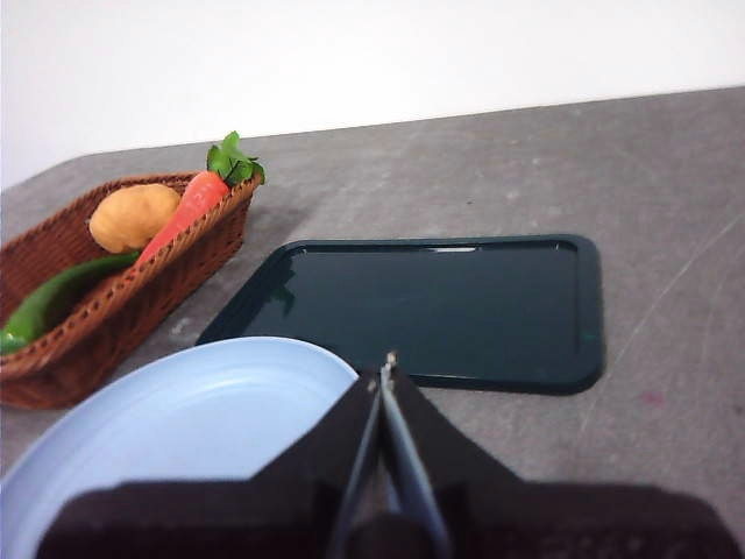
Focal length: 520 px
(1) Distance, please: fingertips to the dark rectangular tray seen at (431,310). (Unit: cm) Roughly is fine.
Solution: About 24 centimeters.
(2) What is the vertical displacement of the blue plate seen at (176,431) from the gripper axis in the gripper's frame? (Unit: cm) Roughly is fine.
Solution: Down by 12 centimeters.
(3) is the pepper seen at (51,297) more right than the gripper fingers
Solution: No.
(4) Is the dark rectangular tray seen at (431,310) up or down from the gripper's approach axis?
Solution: Down.
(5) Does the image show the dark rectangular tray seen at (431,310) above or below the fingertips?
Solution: Above.
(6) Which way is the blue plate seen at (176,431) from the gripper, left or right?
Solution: Left.
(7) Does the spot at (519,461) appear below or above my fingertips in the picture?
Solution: Below.
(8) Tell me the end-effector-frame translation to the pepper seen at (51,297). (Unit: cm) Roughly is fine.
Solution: Left by 26 centimeters / down by 9 centimeters / forward by 27 centimeters.
